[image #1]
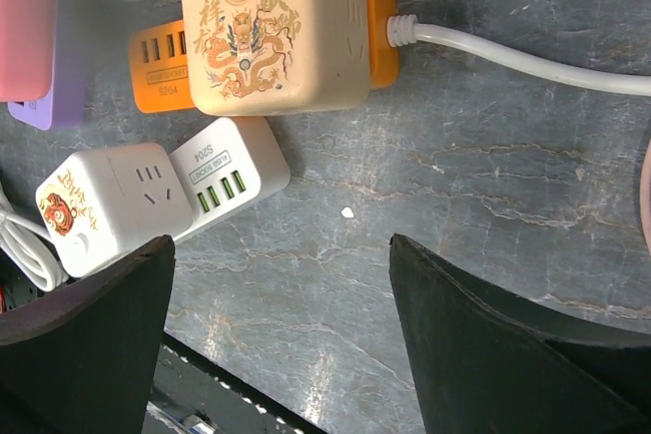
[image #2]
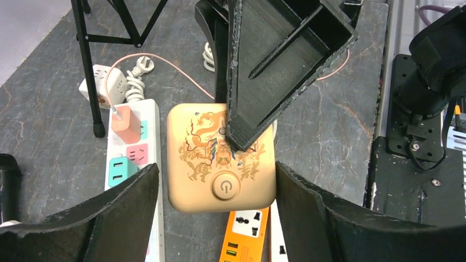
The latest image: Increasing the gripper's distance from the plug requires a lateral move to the right.
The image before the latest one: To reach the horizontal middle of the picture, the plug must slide right.
